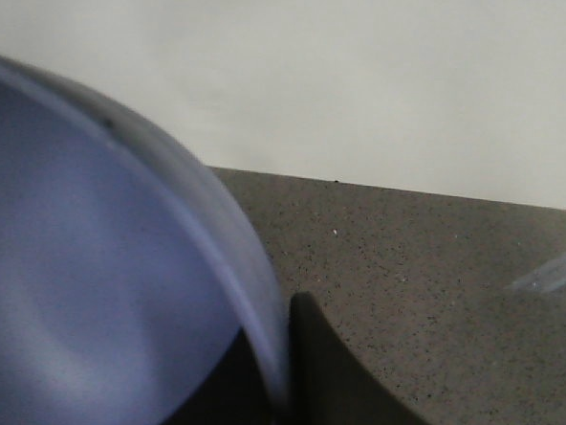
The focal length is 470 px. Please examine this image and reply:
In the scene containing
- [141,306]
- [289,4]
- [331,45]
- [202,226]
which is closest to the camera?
[202,226]

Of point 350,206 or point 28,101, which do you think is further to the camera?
point 350,206

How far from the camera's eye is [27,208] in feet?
0.495

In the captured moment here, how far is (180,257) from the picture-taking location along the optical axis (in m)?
0.144

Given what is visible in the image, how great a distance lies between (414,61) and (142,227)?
1.006ft

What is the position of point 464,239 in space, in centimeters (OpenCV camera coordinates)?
(19.3, 2.9, 50.1)

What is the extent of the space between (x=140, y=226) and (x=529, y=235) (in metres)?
0.498

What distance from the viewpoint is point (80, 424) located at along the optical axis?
15.8cm

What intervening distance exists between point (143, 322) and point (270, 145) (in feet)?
1.050

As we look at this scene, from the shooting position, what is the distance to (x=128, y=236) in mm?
151

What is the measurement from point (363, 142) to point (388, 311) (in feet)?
0.544

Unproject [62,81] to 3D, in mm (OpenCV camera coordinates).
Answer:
(-44, -26, 93)

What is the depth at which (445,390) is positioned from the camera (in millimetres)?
408

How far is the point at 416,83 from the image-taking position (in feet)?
1.322

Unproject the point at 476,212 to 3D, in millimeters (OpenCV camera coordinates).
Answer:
(216, 0, 524)

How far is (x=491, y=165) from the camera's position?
525 mm

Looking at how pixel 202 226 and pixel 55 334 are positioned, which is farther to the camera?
pixel 55 334

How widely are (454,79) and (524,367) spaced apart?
0.270 metres

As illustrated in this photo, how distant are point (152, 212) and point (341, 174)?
386 mm

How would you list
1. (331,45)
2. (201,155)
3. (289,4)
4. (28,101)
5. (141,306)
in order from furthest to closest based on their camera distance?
(201,155), (331,45), (289,4), (141,306), (28,101)

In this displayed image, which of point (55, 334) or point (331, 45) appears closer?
point (55, 334)

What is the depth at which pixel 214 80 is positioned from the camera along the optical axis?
0.380 m

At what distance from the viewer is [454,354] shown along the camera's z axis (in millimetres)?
428
